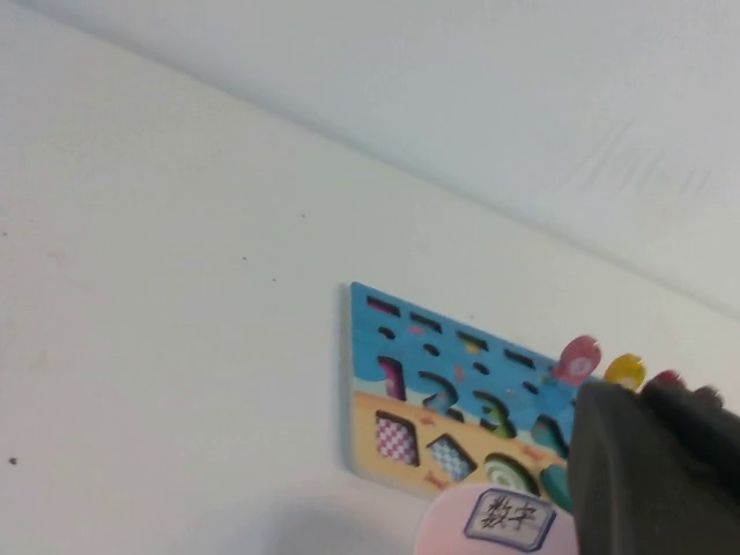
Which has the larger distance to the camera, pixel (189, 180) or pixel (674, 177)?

pixel (674, 177)

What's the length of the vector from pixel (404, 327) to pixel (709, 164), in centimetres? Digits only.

51.9

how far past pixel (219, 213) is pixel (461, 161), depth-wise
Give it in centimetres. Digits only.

29.6

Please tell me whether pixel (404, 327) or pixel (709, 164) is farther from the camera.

pixel (709, 164)

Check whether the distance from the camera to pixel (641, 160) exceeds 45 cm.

Yes

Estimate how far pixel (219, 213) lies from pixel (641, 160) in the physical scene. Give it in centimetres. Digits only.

52.0

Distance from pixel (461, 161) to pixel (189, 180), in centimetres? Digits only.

36.9

